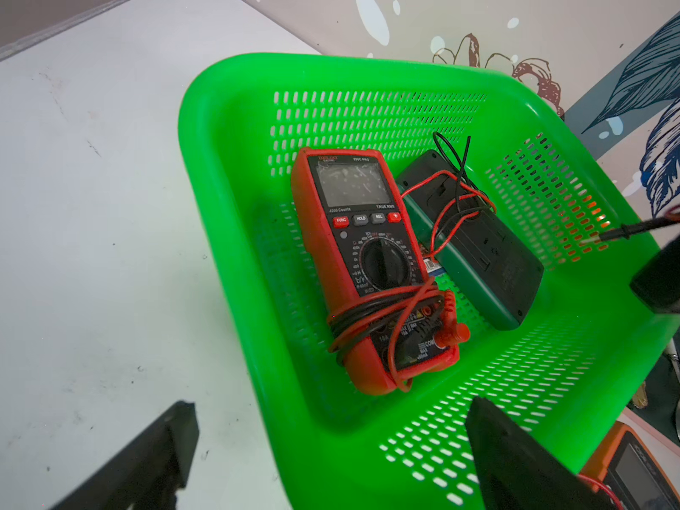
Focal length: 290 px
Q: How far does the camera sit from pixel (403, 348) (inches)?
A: About 6.6 inches
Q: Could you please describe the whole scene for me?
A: A bright green plastic basket with slotted sides sits on a white surface, holding handheld electronic devices with wires around them. Dark gripper fingers reach in from the edges of the view, and part of another device with a screen shows at the lower right. Behind the basket is a pale surface decorated with leaf and plant drawings.
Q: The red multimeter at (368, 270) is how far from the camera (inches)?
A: About 7.6 inches
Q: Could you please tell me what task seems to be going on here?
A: The gripper seems to be putting measuring devices into a basket or taking them out.
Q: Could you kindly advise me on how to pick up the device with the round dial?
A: Please grip it firmly by the sides of its body, taking care not to pull on or snag the wires wrapped around it.
